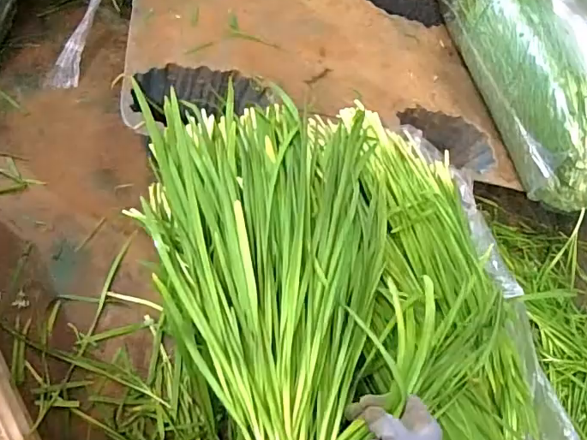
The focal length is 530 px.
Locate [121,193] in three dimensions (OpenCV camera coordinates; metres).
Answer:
(-0.275, -0.050, 0.816)

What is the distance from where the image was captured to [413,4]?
1138 mm

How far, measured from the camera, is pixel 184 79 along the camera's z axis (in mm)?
829

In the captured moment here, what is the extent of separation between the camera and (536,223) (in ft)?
3.71

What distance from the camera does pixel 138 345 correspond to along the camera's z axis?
0.71 metres

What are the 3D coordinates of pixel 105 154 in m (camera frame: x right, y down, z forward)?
(-0.316, -0.120, 0.852)

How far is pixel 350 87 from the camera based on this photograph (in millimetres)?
914

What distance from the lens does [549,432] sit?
2.217 ft

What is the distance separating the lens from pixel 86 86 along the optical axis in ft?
2.90

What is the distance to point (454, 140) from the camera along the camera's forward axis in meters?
1.02

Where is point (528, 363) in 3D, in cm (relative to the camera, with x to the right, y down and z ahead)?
(36.3, 21.1, 72.9)

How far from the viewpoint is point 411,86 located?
98.3 centimetres
